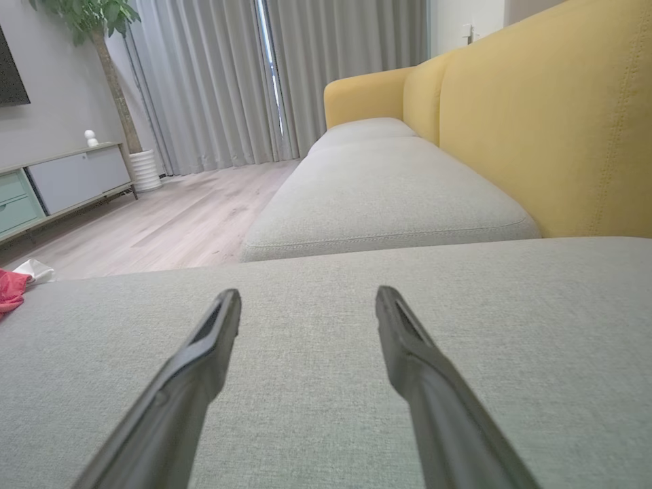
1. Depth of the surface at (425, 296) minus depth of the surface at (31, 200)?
around -1.60 meters
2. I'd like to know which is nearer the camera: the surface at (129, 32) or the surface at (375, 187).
the surface at (375, 187)
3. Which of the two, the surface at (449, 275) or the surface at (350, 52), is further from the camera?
the surface at (350, 52)
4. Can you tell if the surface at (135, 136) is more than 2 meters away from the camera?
yes
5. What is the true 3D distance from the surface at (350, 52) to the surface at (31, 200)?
around 2.89 meters
